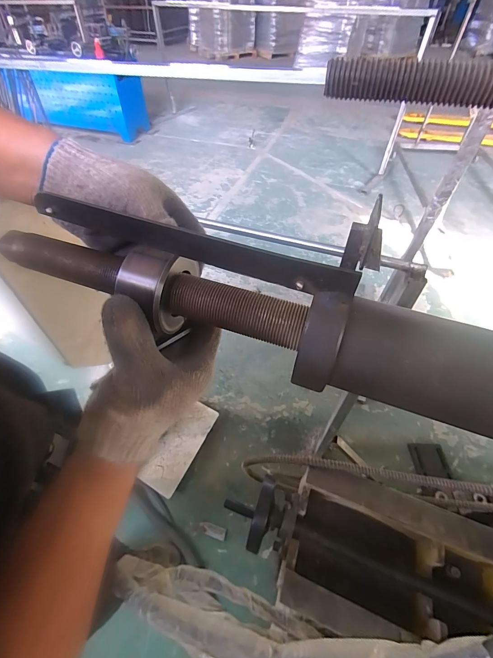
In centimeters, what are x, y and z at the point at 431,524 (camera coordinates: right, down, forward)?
(37.5, 39.6, 70.5)

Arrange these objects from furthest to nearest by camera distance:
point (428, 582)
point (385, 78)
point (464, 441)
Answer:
point (464, 441) → point (428, 582) → point (385, 78)

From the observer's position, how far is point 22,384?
0.32 m

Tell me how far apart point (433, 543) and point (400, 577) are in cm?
10.8

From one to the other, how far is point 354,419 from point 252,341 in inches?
25.32

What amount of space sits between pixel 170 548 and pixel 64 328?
104.1 cm

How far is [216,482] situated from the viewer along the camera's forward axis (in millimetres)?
1290

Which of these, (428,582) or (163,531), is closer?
(428,582)

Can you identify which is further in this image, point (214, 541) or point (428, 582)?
point (214, 541)

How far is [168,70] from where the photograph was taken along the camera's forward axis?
3.417ft

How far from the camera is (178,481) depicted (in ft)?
4.04

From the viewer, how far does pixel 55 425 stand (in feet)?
1.26

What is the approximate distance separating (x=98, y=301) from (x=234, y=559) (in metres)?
1.09

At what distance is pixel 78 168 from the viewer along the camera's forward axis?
0.22 m

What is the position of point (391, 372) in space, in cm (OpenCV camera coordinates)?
(7.9, 2.3, 17.9)

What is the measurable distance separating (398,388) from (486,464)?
1.62 m

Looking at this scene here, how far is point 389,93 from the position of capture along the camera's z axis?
18.6cm

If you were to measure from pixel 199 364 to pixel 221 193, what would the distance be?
275.5 centimetres

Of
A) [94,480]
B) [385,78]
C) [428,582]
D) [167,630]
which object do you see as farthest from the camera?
[428,582]

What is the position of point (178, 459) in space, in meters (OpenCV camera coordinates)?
(-0.280, 0.519, 1.284)

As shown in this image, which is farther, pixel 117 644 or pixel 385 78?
pixel 117 644

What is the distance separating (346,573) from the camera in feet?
2.40

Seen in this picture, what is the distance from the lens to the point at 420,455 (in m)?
1.39
